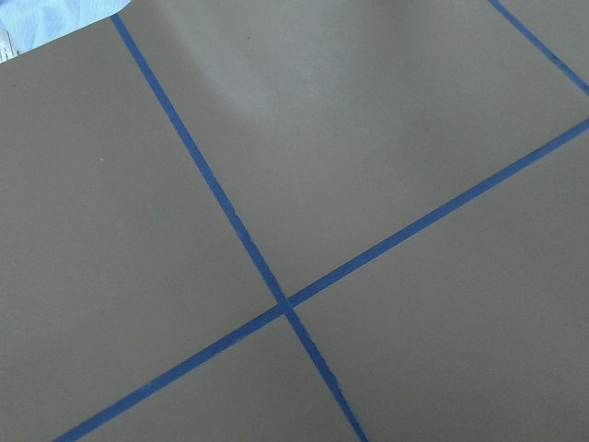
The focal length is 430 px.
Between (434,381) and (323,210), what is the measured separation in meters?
0.180

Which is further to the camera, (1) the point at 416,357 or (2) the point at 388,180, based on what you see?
(2) the point at 388,180

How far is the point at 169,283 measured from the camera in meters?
0.392

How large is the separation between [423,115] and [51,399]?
44.0cm

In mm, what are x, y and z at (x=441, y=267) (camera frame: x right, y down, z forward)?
(135, 41, 395)

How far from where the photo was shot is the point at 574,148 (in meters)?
0.436

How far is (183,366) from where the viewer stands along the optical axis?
36.7 centimetres

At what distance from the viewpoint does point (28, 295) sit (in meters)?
0.389

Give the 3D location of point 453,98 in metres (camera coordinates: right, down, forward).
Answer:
(0.169, -0.134, 0.458)

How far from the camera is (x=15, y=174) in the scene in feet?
1.412

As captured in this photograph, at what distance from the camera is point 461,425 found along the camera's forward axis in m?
0.350

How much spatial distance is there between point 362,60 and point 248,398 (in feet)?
1.202

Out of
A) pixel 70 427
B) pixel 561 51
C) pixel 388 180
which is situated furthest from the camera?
pixel 561 51

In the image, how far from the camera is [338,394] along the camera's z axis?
35.9 cm

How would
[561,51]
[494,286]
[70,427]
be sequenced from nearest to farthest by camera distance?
1. [70,427]
2. [494,286]
3. [561,51]

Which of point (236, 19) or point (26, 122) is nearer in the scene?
point (26, 122)

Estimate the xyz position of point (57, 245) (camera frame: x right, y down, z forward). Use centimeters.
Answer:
(-22.5, 2.1, 40.5)

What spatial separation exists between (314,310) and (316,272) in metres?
0.035

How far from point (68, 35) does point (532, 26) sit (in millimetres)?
533

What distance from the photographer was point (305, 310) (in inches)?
15.06

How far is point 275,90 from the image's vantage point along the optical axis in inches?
18.23

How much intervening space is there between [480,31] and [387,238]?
278 millimetres

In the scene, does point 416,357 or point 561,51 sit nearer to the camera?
point 416,357
